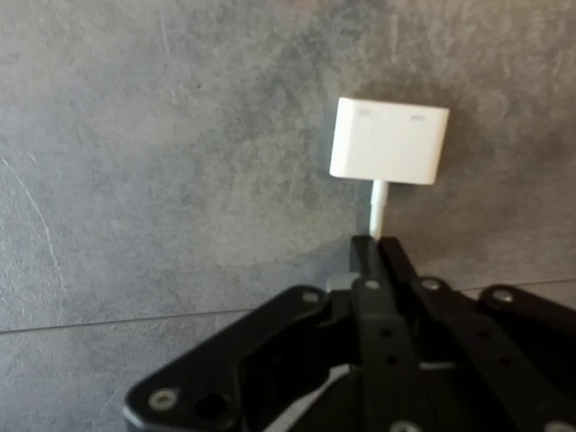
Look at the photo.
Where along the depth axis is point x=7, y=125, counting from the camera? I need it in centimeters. From the viewpoint of this photo, point x=7, y=125 is 15.0 cm away.
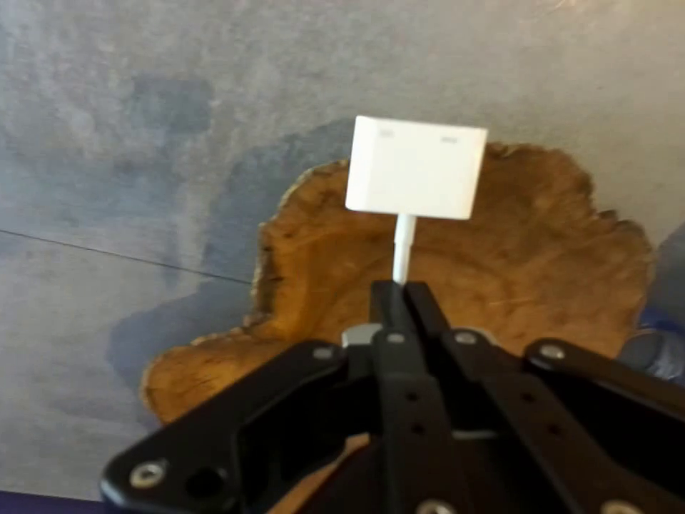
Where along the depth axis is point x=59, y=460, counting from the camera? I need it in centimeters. From the viewpoint of this photo, point x=59, y=460 is 37.8 cm away.
